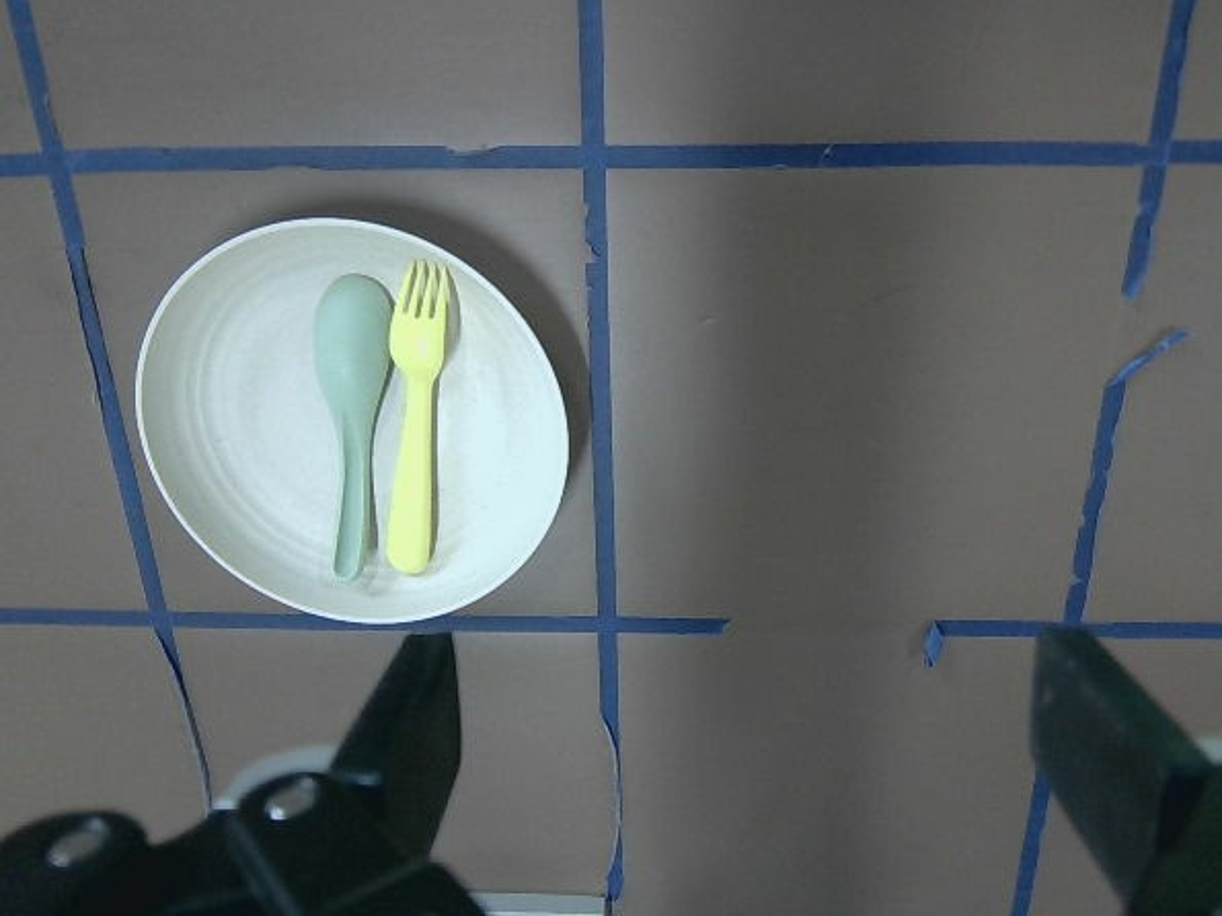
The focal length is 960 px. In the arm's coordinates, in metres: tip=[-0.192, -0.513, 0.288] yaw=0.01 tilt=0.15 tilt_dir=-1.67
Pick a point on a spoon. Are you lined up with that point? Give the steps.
Spoon: pixel (354, 311)
Where the gripper would land: (723, 280)
Offset right in the image ≈ -0.166 m
Offset up in the image ≈ -0.009 m
Image right, in the arm's axes = (cos(yaw), sin(yaw)) = (cos(0.01), sin(0.01)) = (1.000, 0.010)
Image up, in the arm's axes = (-sin(yaw), cos(yaw)) = (-0.010, 1.000)
Move = offset right × image right + offset up × image up = -0.166 × (1.000, 0.010) + (-0.009) × (-0.010, 1.000) = (-0.166, -0.011) m
Target = tip + move = (-0.192, -0.513) + (-0.166, -0.011) = (-0.358, -0.524) m
Distance to move = √((-0.166)² + (-0.011)²) = 0.166 m
Lined up (within 0.02 m)? 0.166 ≥ 0.02, so no
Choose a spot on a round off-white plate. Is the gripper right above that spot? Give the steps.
Round off-white plate: pixel (239, 442)
Where the gripper would land: (723, 280)
Offset right in the image ≈ -0.235 m
Offset up in the image ≈ -0.076 m
Image right, in the arm's axes = (cos(yaw), sin(yaw)) = (cos(0.01), sin(0.01)) = (1.000, 0.010)
Image up, in the arm's axes = (-sin(yaw), cos(yaw)) = (-0.010, 1.000)
Move = offset right × image right + offset up × image up = -0.235 × (1.000, 0.010) + (-0.076) × (-0.010, 1.000) = (-0.234, -0.078) m
Target = tip + move = (-0.192, -0.513) + (-0.234, -0.078) = (-0.426, -0.591) m
Distance to move = √((-0.234)² + (-0.078)²) = 0.247 m
Lined up (within 0.02 m)? 0.247 ≥ 0.02, so no
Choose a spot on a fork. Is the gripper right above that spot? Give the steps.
Fork: pixel (417, 331)
Where the gripper would land: (723, 280)
Offset right in the image ≈ -0.135 m
Offset up in the image ≈ -0.018 m
Image right, in the arm's axes = (cos(yaw), sin(yaw)) = (cos(0.01), sin(0.01)) = (1.000, 0.010)
Image up, in the arm's axes = (-sin(yaw), cos(yaw)) = (-0.010, 1.000)
Move = offset right × image right + offset up × image up = -0.135 × (1.000, 0.010) + (-0.018) × (-0.010, 1.000) = (-0.135, -0.019) m
Target = tip + move = (-0.192, -0.513) + (-0.135, -0.019) = (-0.327, -0.532) m
Distance to move = √((-0.135)² + (-0.019)²) = 0.136 m
Lined up (within 0.02 m)? 0.136 ≥ 0.02, so no
